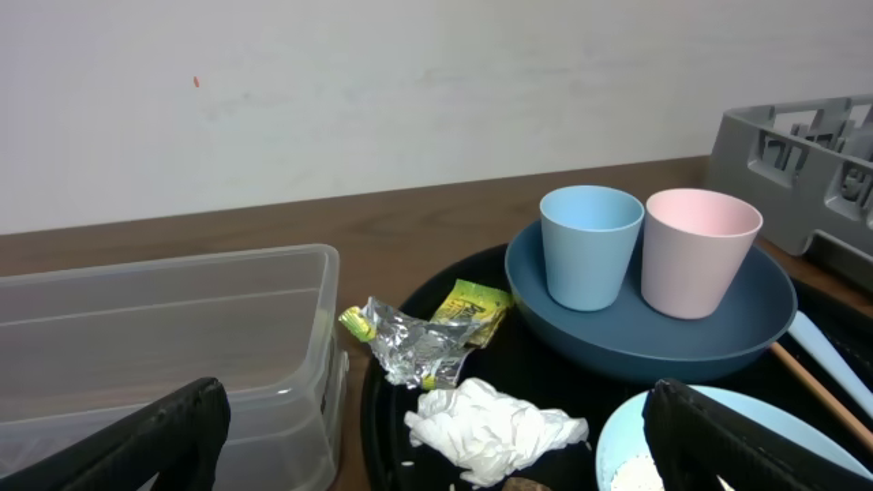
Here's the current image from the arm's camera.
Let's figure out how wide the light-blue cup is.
6.4 cm

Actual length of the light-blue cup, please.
10.0 cm

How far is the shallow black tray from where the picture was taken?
32.3 cm

